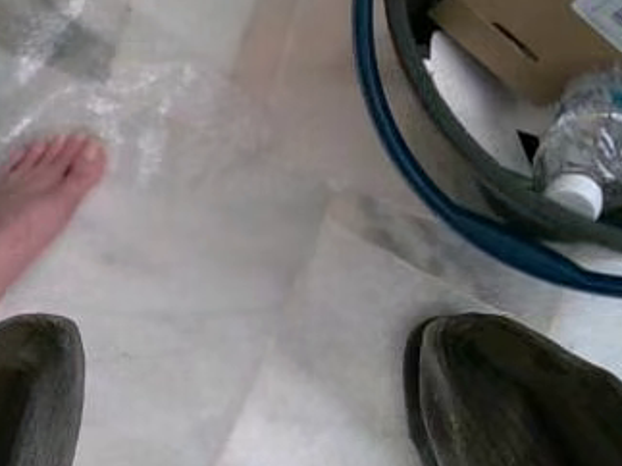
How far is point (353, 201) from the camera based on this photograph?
0.649 metres

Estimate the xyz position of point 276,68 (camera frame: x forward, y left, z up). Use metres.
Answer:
(0.669, 0.030, 0.138)

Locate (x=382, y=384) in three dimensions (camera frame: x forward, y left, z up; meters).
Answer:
(0.625, -0.055, -0.120)

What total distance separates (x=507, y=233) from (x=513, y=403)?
39.5 cm

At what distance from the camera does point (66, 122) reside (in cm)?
67.3

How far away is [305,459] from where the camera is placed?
61.9 centimetres

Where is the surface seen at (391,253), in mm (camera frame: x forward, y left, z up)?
(641, -63, -17)

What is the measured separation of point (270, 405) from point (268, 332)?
59 millimetres

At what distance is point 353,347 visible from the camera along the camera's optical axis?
0.631 metres

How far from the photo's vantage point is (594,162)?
0.427 m

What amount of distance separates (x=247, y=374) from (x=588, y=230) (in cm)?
32.0

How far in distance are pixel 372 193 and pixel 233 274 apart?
13.0 cm

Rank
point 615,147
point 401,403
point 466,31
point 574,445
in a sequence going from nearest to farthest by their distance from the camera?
point 574,445
point 615,147
point 466,31
point 401,403

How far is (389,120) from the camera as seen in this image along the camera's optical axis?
469 millimetres

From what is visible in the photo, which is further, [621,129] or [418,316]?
[418,316]

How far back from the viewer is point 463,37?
1.737 feet

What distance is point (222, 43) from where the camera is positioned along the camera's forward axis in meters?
0.674

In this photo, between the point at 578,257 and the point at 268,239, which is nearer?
the point at 578,257

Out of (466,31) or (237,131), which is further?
(237,131)

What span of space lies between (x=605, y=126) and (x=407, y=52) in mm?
122

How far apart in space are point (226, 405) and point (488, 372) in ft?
1.865

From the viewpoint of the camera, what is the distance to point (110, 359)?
0.643 meters

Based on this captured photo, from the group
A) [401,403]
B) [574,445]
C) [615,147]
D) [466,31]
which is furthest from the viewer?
[401,403]
